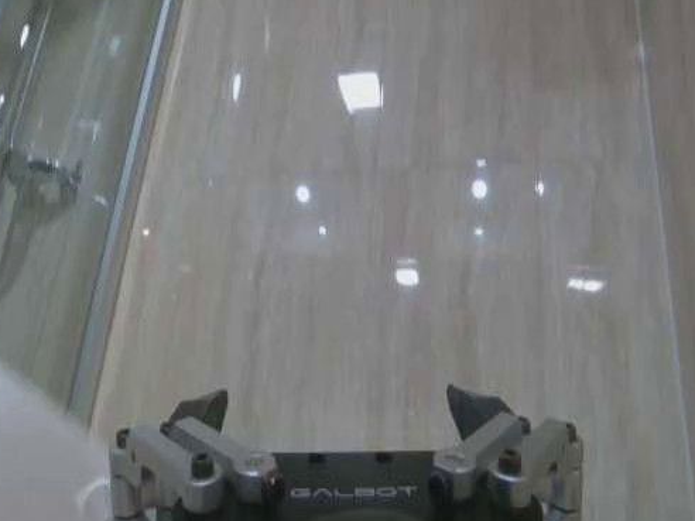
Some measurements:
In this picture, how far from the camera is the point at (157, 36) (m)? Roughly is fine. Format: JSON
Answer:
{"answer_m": 1.08}
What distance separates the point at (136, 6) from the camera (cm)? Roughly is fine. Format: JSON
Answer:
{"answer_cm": 108}
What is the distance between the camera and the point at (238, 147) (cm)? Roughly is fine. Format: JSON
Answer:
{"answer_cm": 90}
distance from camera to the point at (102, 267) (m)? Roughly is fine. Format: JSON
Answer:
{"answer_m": 0.89}
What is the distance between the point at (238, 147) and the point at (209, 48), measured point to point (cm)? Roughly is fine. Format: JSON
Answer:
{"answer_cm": 24}
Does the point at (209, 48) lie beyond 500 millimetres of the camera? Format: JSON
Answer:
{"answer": true}
